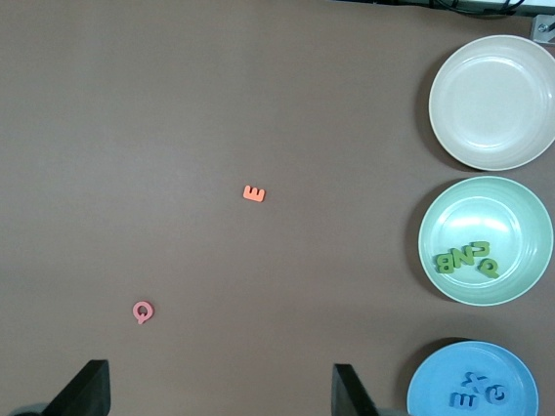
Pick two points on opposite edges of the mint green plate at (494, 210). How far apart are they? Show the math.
True span ~ 19.8 cm
Edge pixels: (485, 176), (485, 305)
Apparent span = 305 - 176 = 129 px
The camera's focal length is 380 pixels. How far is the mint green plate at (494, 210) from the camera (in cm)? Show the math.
Distance from the camera = focal length * true span / apparent span = 380 * 19.8 / 129 = 58.3 cm
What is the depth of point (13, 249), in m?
0.644
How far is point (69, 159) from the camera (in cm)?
62.8
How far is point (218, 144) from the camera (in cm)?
61.1
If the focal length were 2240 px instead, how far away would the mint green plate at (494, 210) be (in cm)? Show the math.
Distance from the camera = focal length * true span / apparent span = 2240 * 19.8 / 129 = 343.8 cm
